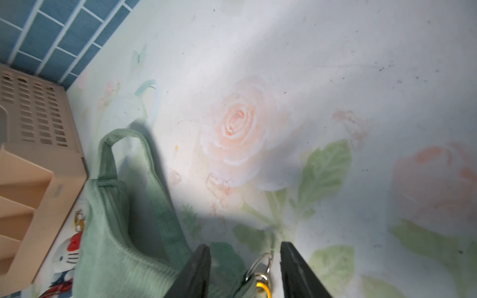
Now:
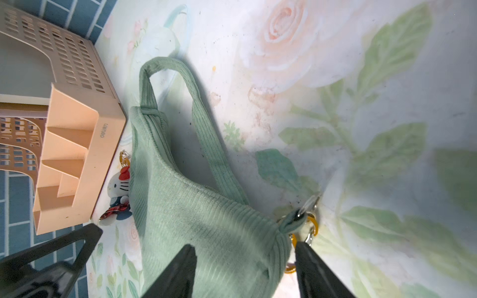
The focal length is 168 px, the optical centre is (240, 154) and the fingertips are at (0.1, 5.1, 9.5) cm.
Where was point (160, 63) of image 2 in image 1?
[121, 134]
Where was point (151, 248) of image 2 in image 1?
out of view
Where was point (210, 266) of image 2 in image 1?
out of view
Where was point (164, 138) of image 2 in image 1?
[119, 211]
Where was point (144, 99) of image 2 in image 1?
[103, 171]
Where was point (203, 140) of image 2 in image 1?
[159, 219]
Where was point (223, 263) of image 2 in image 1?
out of view
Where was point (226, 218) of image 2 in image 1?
out of view
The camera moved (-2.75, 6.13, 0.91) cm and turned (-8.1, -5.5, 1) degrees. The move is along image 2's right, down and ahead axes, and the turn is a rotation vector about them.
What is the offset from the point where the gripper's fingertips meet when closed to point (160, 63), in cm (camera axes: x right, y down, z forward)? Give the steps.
In image 1: (121, 134)
Lens distortion: small, but non-square pixels can throw off triangulation
Depth ≈ 23.3 cm
Right of the camera ≈ -11.1 cm
Down from the camera ≈ -11.8 cm
Offset = (right, down, depth) − fingertips = (-11.1, -11.8, 23.3) − (0.1, 5.1, 9.5) = (-11.2, -16.9, 13.8) cm
Would closing now pinch that exact spot? no
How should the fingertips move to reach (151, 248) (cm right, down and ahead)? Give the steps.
In image 1: out of view, so can't triangulate
Depth ≈ 20.1 cm
Right of the camera ≈ -10.8 cm
Down from the camera ≈ 10.6 cm
Offset = (right, down, depth) − fingertips = (-10.8, 10.6, 20.1) − (0.1, 5.1, 9.5) = (-10.9, 5.5, 10.6) cm
Would closing now pinch that exact spot? no
